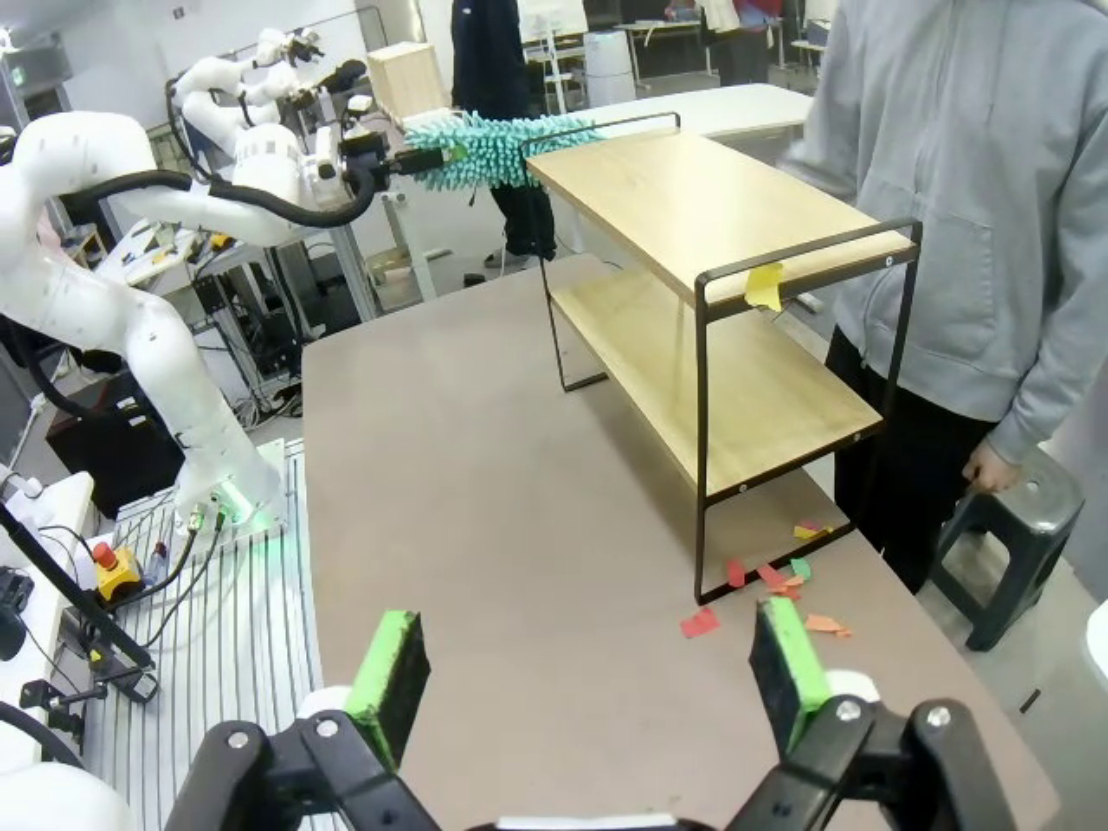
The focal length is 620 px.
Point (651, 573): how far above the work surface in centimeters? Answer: ~0.0 centimetres.
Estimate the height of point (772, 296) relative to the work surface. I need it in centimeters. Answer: ~34.0 centimetres.
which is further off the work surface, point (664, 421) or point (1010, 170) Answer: Point (1010, 170).
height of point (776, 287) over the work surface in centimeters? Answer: ~34.3 centimetres.
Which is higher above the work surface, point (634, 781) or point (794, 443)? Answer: Point (794, 443).
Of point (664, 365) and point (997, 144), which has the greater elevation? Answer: Point (997, 144).
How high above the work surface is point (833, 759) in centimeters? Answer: ~45.2 centimetres.
